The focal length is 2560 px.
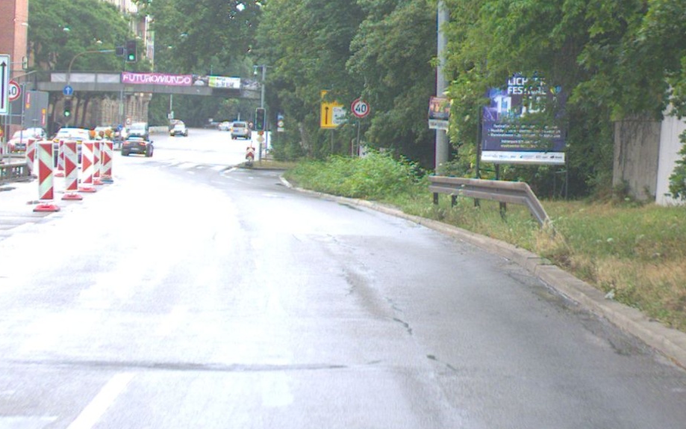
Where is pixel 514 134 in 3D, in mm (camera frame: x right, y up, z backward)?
(3558, 1634, -52842)

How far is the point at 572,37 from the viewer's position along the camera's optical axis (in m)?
43.3

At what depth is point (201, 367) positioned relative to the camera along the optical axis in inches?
622

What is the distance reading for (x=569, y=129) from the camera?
172 feet

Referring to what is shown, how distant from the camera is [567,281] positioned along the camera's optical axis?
26.3 metres

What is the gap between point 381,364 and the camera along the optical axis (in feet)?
53.9

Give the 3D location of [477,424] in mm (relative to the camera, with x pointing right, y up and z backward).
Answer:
(690, -1070, -13121)

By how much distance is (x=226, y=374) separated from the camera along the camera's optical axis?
15699 millimetres

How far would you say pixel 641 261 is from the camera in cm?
2666

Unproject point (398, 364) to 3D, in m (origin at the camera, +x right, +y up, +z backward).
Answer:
(0.36, -0.95, -16.39)

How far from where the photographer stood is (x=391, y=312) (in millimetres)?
20674

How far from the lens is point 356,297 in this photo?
22.6 meters

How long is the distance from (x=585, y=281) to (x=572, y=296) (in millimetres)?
1551
